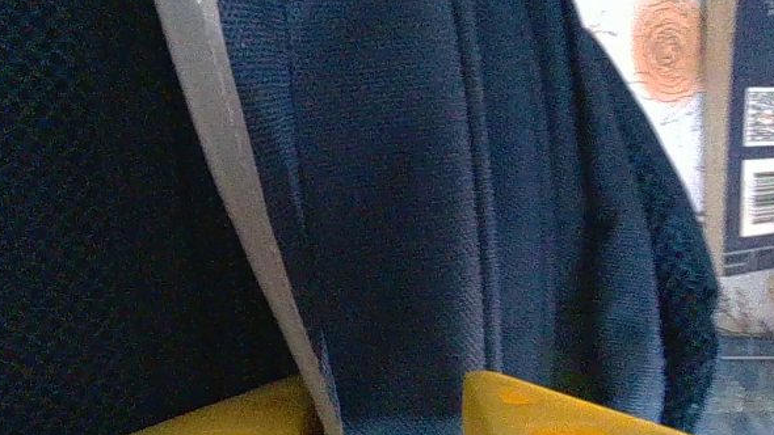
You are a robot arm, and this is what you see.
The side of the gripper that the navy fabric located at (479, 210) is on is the right.
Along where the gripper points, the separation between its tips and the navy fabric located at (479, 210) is 1.8 cm.
